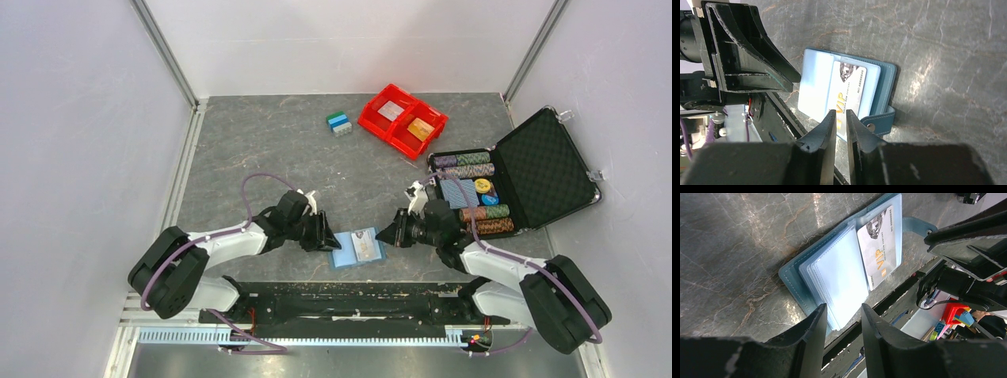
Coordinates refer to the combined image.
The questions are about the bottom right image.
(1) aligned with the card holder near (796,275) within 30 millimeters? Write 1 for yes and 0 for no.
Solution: 0
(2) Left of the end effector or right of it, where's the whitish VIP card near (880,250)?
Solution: right
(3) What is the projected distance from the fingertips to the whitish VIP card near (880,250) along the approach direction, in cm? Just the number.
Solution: 6.7
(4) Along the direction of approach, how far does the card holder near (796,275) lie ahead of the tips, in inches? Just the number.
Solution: 0.4
